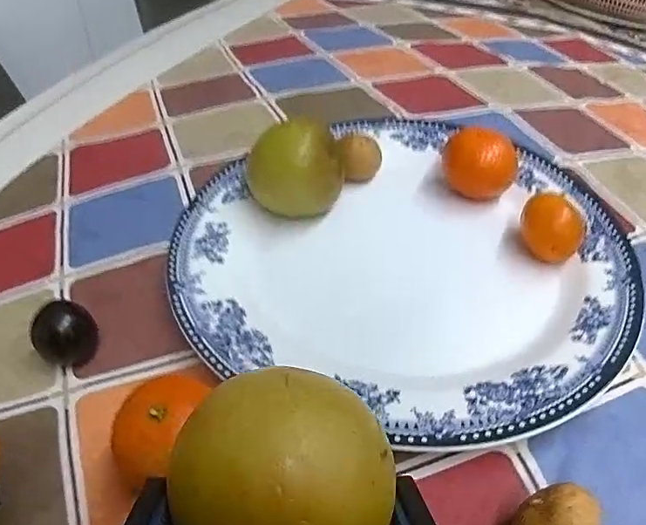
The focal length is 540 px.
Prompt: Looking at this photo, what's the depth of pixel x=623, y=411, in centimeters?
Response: About 18.1 centimeters.

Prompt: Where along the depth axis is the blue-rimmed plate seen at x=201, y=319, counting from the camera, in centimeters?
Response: About 20.6 centimeters.

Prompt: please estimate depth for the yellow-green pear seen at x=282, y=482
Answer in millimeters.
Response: About 84 millimeters.

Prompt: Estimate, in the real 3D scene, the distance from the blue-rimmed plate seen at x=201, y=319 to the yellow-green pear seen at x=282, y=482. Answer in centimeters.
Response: About 13.0 centimeters.

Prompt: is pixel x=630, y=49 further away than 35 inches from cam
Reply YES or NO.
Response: NO.

